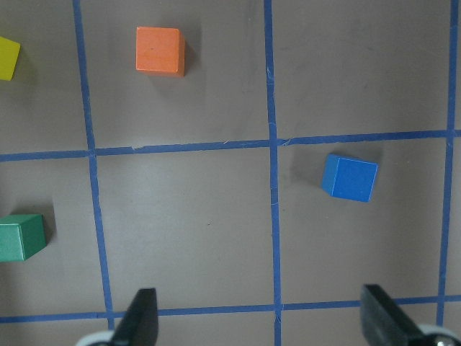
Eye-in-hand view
Input: Viewing the camera frame correctly, on which side of the gripper is the green cube at (x=21, y=231), left or right? Return JSON.
Output: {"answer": "left"}
Input: If the image were displayed upside down on a monitor, which of the yellow cube at (x=9, y=47) or the green cube at (x=21, y=231) would a viewer see further down the screen? Return JSON.
Output: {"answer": "the yellow cube"}
Input: If we cropped this photo down to only its right half, would the yellow cube at (x=9, y=47) still be in it? Return JSON.
Output: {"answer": "no"}
Input: Putting the blue block at (x=349, y=176) into the spot the yellow cube at (x=9, y=47) currently occupies means moving it which way in the image, right or left? Return JSON.
Output: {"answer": "left"}
Input: Suppose the blue block at (x=349, y=176) stays put and the green cube at (x=21, y=231) is blown toward it. Would the green cube at (x=21, y=231) drift to the right in the photo? Return JSON.
Output: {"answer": "yes"}
